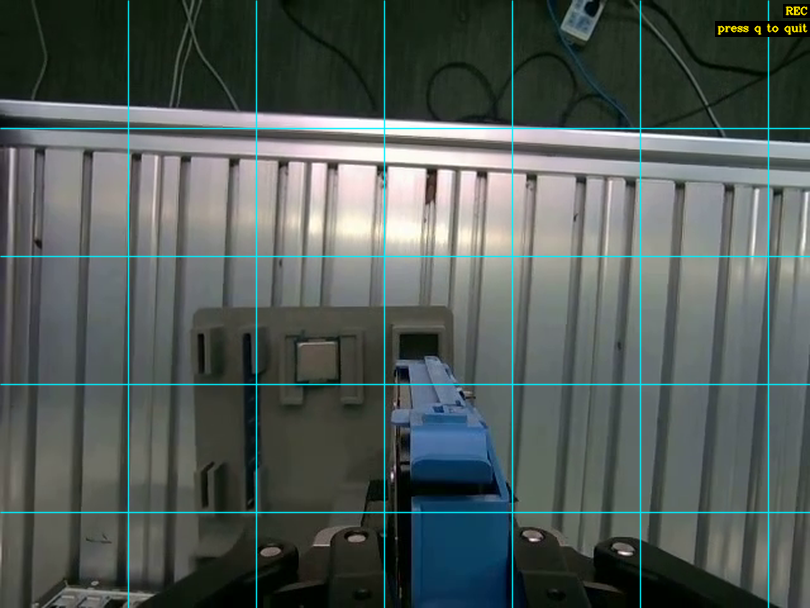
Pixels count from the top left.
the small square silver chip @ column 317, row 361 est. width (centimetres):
3.2
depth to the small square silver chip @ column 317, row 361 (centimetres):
39.1
